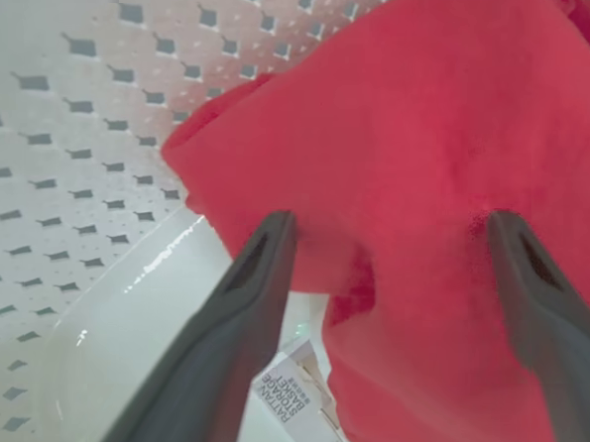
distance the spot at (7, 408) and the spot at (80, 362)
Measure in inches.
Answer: 1.3 inches
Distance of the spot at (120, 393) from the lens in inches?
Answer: 9.5 inches
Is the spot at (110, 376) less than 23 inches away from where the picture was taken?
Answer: Yes
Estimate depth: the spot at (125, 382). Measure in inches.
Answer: 9.6 inches
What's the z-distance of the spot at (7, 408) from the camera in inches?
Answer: 8.4 inches
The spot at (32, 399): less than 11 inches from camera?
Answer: Yes
